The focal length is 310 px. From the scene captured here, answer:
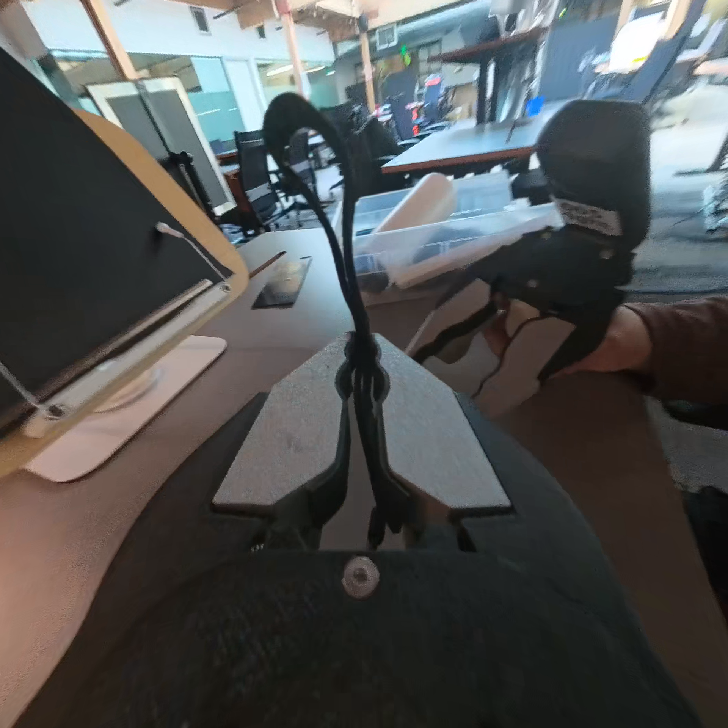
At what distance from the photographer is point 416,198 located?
45.2 cm

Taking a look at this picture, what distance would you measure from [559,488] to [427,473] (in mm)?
29

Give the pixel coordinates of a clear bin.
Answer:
[425,232]

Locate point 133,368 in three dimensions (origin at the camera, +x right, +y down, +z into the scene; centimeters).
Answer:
(-19.9, 0.4, 26.3)

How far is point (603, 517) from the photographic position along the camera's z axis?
19.2 cm

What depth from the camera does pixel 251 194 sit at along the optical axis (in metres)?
2.534

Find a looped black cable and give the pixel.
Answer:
[346, 252]

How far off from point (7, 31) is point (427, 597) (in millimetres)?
8115

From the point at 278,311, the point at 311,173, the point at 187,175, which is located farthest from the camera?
the point at 311,173

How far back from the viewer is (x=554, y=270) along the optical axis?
0.200m

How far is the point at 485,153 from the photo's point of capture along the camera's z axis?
138.0 cm

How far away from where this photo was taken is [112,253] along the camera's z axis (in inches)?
11.44

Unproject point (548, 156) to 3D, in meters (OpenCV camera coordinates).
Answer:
(0.092, -0.104, 0.153)

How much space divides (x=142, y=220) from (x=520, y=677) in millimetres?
426

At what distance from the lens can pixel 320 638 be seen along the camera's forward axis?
4.3cm

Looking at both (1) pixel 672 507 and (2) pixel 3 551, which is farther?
(2) pixel 3 551

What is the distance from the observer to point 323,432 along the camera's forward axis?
3.22 inches

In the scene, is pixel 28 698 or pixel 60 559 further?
pixel 60 559
